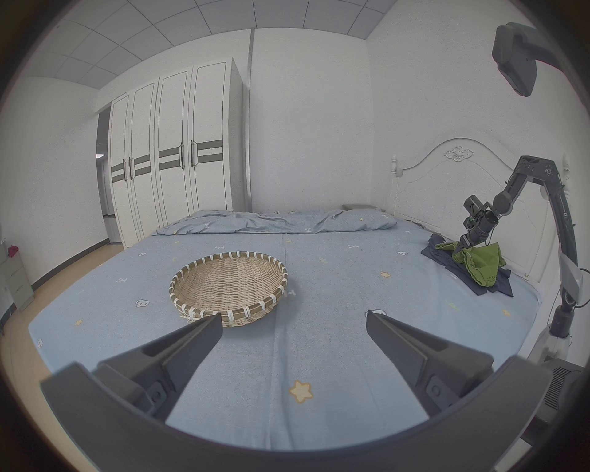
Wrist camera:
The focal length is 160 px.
If I'm looking through this camera, how far away is point 324,191?
188.8 cm

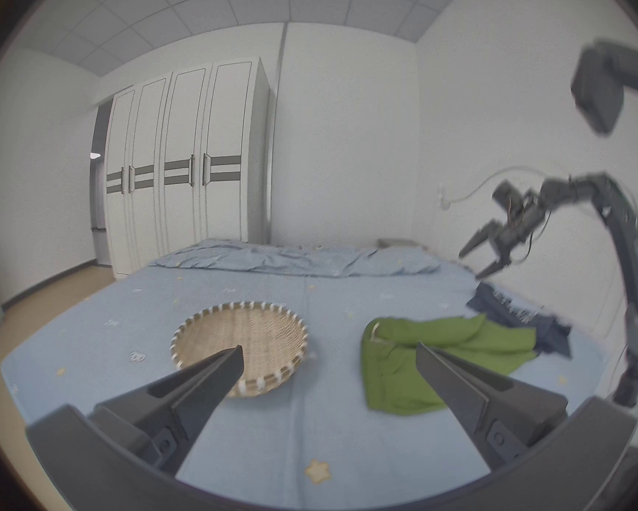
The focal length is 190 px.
If I'm looking through this camera, how far away is point 276,229?
190.7 cm

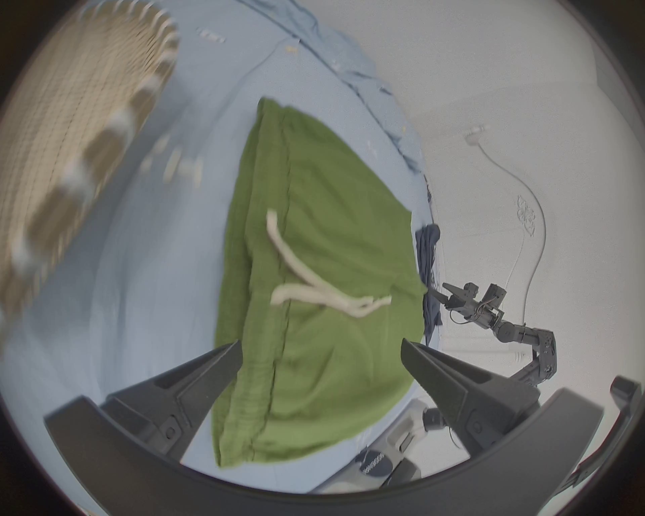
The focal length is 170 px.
If I'm looking through this camera, how far away is point 410,199?
58.8 cm

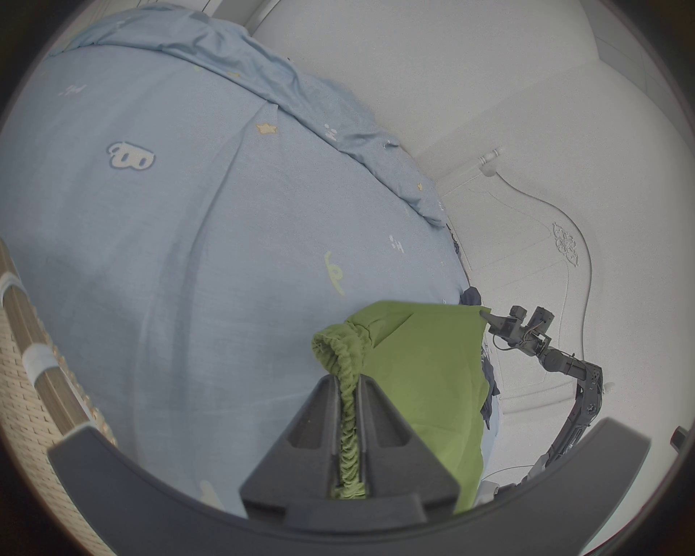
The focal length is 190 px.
If I'm looking through this camera, how far away is point 451,143?
117.0 cm

